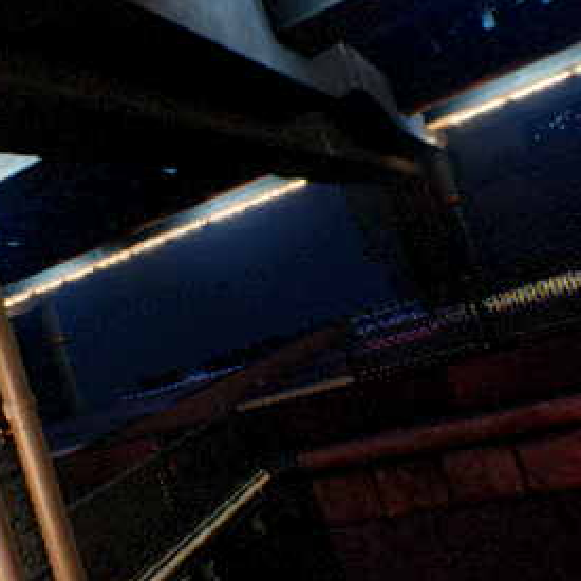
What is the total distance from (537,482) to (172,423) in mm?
10408

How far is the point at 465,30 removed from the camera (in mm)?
22139

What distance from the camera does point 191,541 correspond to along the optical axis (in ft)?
33.8

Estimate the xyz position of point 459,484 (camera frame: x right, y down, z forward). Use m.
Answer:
(2.76, 3.24, 12.09)

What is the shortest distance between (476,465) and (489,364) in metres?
1.70

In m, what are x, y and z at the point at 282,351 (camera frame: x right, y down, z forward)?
(-0.49, 2.36, 27.23)

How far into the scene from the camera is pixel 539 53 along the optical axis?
2230 cm

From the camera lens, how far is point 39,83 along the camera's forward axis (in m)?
8.05

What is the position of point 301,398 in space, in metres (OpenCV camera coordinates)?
(0.12, 2.02, 13.20)

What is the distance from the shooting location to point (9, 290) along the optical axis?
37049mm

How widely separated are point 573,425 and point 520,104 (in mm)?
34205

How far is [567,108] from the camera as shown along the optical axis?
134 ft

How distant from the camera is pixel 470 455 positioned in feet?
39.2

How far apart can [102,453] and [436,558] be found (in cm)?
721

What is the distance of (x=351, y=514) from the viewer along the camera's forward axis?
1283 cm

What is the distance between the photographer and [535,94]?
135 feet
